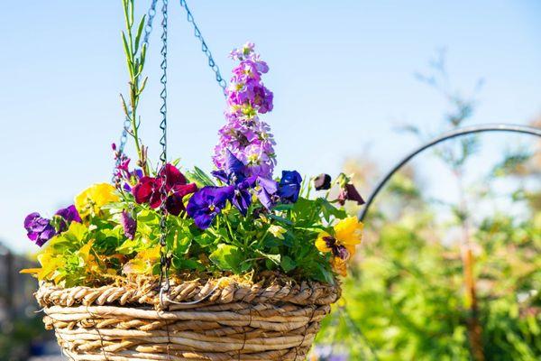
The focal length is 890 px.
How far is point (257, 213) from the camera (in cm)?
90.1
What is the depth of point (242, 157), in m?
0.912
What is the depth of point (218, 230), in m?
0.882
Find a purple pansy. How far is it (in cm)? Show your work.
Position in the image: (245, 184)
Endpoints: (224, 167), (271, 206)
Apparent span = √((271 − 224)² + (206 − 167)²) = 61 px
Physical span ≈ 6.0 cm
Distance from the camera = focal length × physical span ÷ apparent span = 890 × 6.0 ÷ 61 = 87.5 cm
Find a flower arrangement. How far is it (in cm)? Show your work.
Position in the image: (205, 208)
Endpoints: (29, 237), (351, 186)
Apparent span = √((351 − 29)² + (237 − 186)²) = 326 px
Physical span ≈ 33.6 cm
Distance from the camera = focal length × physical span ÷ apparent span = 890 × 33.6 ÷ 326 = 91.7 cm
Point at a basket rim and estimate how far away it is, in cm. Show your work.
Position in the image: (189, 293)
Endpoints: (35, 296), (341, 291)
Apparent span = √((341 − 35)² + (296 − 291)²) = 306 px
Physical span ≈ 29.2 cm
Distance from the camera = focal length × physical span ÷ apparent span = 890 × 29.2 ÷ 306 = 84.9 cm
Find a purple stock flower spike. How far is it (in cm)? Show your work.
Position in the image: (247, 118)
Endpoints: (245, 176), (249, 42)
Apparent span = √((249 − 245)² + (176 − 42)²) = 134 px
Physical span ≈ 14.0 cm
Distance from the camera = focal length × physical span ÷ apparent span = 890 × 14.0 ÷ 134 = 93.0 cm
